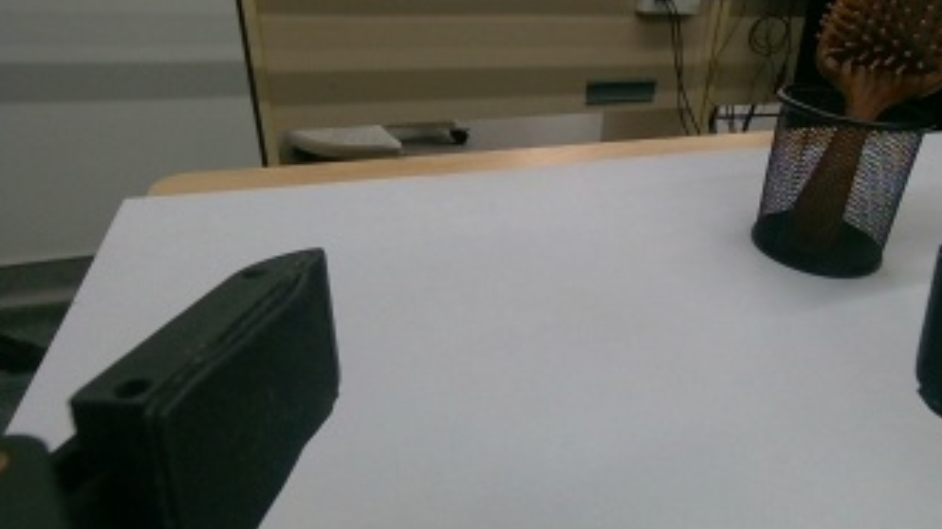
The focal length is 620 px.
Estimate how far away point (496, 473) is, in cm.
22.5
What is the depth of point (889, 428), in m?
0.260
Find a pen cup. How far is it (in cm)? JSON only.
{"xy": [838, 169], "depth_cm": 34.7}
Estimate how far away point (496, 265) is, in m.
0.358
